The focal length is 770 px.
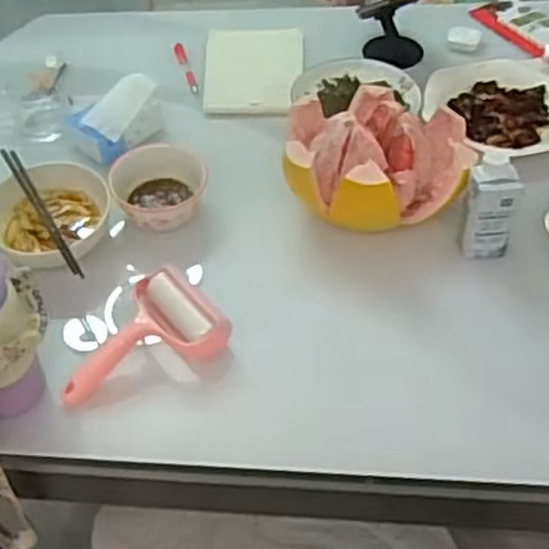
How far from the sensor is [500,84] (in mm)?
1139

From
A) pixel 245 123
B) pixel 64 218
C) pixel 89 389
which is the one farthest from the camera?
pixel 245 123

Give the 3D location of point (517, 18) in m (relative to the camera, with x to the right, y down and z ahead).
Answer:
(0.375, -0.401, 1.236)

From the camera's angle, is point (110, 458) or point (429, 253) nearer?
point (110, 458)

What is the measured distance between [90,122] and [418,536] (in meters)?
0.676

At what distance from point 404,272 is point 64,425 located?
43.6 centimetres

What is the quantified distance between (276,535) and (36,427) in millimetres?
364

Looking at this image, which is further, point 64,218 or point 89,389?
point 64,218

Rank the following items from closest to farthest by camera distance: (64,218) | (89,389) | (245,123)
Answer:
(89,389)
(64,218)
(245,123)

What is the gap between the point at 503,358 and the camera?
36.88 inches

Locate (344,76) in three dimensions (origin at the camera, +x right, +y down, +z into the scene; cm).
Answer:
(10.1, -29.3, 113.9)

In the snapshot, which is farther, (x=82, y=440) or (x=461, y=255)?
(x=461, y=255)

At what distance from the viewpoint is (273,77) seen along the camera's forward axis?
3.769 ft

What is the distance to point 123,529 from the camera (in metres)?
1.036

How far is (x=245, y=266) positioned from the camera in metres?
0.974

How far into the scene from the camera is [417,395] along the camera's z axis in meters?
0.946

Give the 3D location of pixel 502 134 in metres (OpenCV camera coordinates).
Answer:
(0.298, -0.190, 1.068)

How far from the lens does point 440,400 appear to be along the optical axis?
94.3 cm

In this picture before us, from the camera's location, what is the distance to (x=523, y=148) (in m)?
1.054

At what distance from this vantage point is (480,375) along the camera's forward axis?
3.081 feet

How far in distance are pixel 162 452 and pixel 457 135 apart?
50.8 centimetres

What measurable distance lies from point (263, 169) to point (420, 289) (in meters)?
0.244

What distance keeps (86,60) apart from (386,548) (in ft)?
2.657
